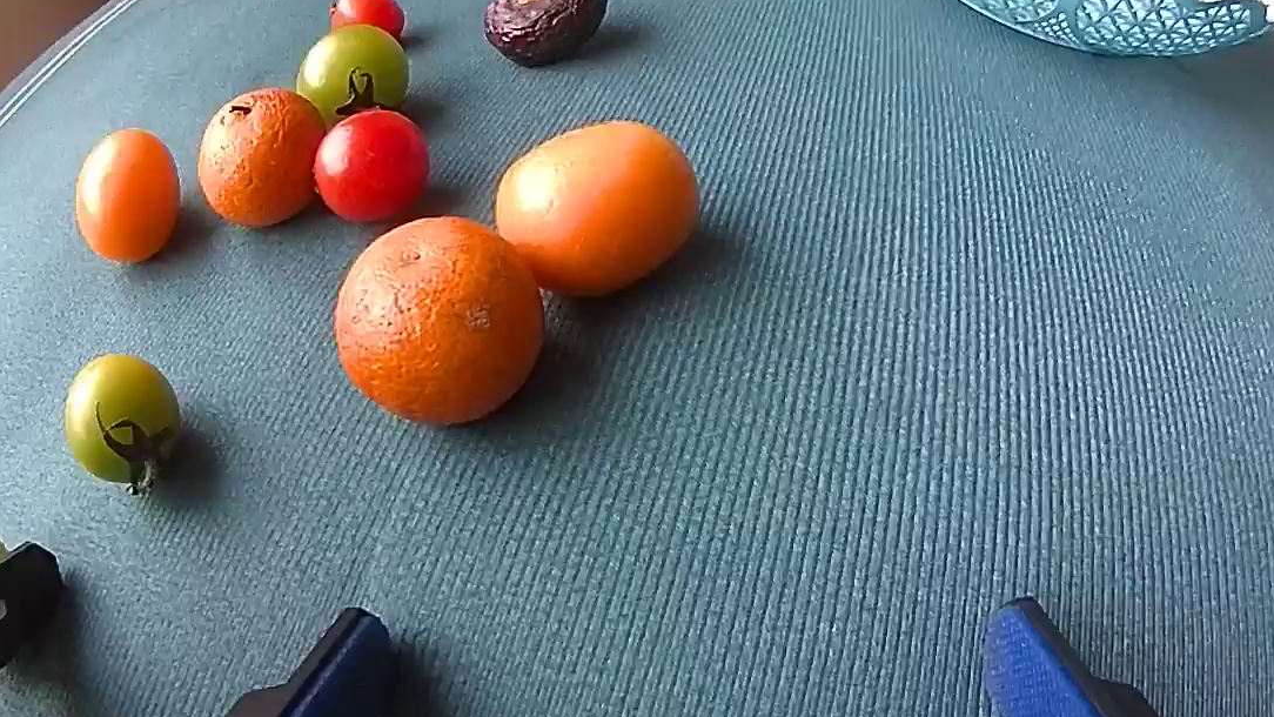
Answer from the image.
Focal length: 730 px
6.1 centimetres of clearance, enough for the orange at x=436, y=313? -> Yes
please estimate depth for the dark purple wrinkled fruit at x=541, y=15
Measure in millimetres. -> 199 millimetres.
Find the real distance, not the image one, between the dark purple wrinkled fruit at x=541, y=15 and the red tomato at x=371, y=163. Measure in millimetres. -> About 82 millimetres.
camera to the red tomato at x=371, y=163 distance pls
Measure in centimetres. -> Looks like 15.6 centimetres.
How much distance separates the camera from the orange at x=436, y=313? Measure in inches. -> Around 4.5 inches.
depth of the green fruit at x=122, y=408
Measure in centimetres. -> I'd say 11.4 centimetres.
